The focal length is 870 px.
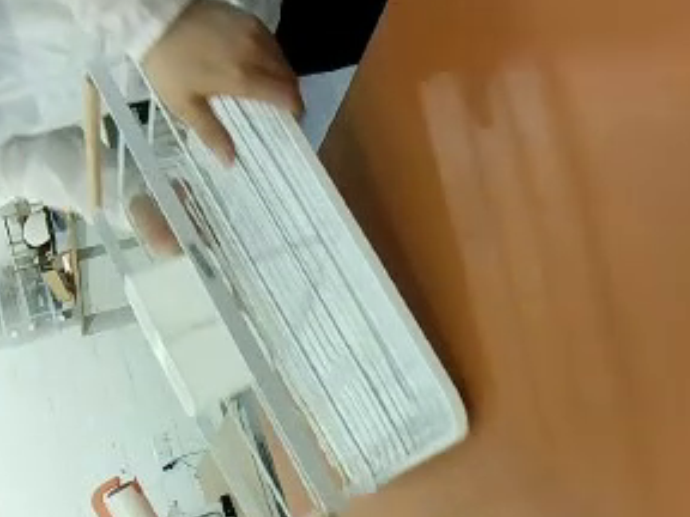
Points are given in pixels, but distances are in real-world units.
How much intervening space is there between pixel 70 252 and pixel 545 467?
4803 millimetres

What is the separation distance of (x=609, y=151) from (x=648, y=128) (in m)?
0.037

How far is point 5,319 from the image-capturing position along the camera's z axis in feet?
16.560

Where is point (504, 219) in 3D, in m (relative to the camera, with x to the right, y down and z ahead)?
(0.108, -0.028, 0.583)

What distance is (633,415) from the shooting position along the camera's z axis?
0.484 meters

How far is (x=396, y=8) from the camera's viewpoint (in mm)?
674

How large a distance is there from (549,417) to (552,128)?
20.0 centimetres

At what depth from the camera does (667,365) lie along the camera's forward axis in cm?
44.8

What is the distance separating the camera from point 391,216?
2.548 ft

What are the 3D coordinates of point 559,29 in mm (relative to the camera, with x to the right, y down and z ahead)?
(123, -134, 481)

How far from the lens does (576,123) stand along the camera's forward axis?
48.7cm

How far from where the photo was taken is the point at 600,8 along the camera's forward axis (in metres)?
0.443

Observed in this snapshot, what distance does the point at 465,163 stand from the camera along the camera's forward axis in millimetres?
620

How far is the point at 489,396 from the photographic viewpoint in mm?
658

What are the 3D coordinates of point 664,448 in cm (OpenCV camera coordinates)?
(18.2, 10.5, 46.0)
